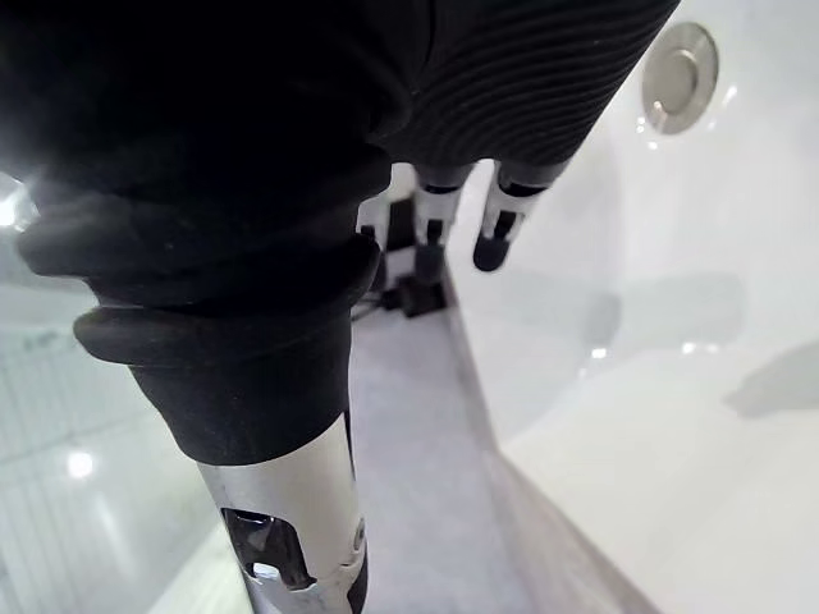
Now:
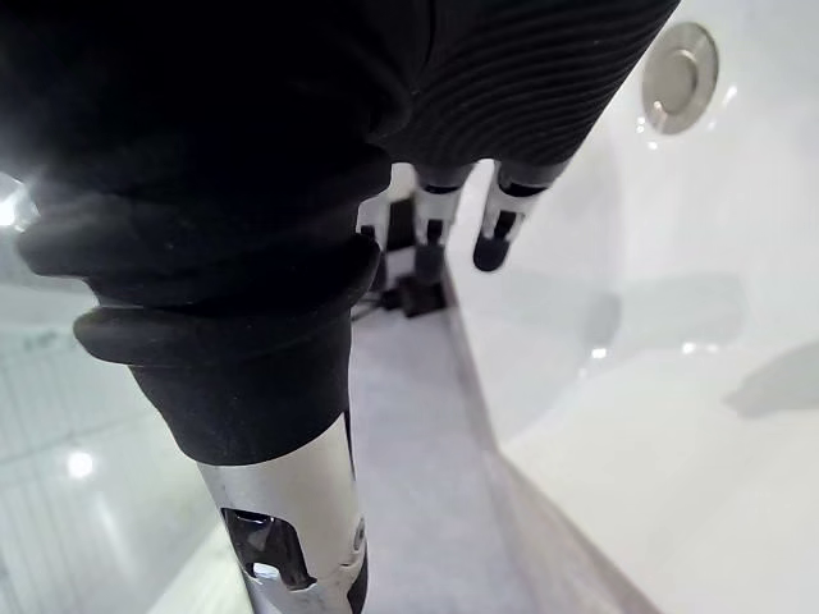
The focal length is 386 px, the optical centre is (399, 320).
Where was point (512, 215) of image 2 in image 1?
on the gripper
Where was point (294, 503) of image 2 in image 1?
on the gripper
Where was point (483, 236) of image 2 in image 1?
on the gripper
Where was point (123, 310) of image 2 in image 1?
on the gripper
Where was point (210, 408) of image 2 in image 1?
on the gripper
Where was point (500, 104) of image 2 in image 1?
on the gripper
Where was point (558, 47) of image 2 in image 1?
on the gripper
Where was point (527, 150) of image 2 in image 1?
on the gripper
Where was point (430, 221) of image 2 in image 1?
on the gripper
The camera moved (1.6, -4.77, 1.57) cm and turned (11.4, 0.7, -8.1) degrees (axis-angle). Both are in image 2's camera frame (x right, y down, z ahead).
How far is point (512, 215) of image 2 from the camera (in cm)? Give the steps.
Match in image 1: it moves with the camera, so can't triangulate
Depth ~ 16.9 cm
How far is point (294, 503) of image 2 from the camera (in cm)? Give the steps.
Match in image 1: it moves with the camera, so can't triangulate
Depth ~ 7.4 cm
